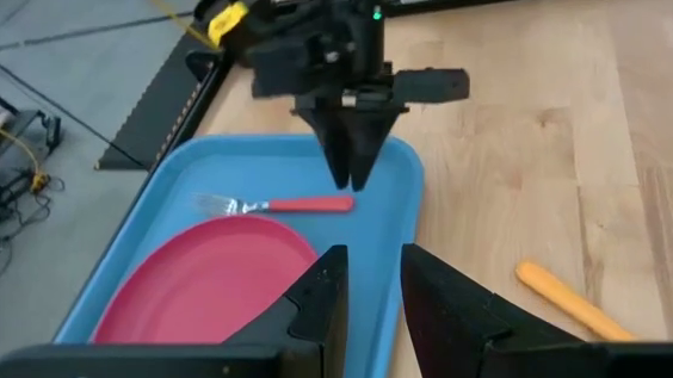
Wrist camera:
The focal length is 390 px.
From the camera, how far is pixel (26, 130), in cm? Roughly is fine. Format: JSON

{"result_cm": 268}

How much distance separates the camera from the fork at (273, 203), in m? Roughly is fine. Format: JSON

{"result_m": 0.44}

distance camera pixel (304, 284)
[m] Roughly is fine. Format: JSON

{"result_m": 0.08}

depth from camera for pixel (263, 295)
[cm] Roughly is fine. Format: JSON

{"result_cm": 38}

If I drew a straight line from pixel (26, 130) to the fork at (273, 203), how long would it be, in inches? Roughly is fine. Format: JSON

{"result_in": 122}

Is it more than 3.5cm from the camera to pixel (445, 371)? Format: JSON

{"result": true}

